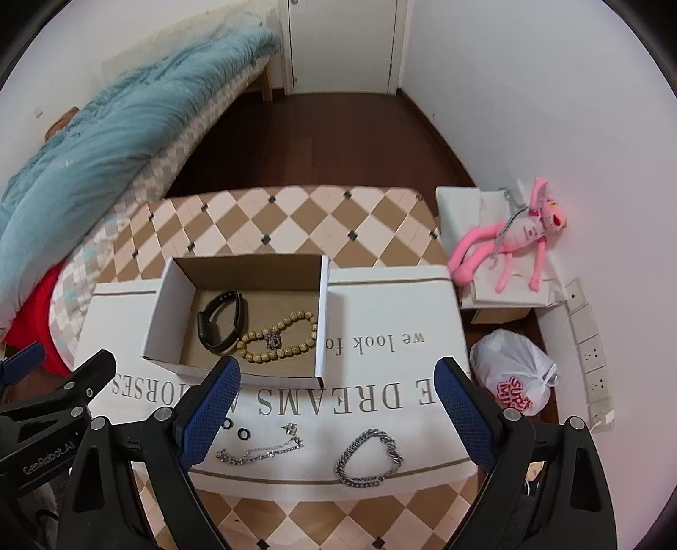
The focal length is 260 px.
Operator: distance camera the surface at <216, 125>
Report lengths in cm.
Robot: 146.7cm
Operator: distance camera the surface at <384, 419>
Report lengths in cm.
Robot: 24.3cm
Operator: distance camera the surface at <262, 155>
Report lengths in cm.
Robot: 122.2cm
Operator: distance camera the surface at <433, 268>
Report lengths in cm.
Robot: 33.5cm
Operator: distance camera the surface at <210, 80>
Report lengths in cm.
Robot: 61.7cm
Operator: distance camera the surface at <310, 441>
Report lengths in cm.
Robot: 23.1cm
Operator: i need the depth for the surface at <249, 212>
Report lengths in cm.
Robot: 38.3cm
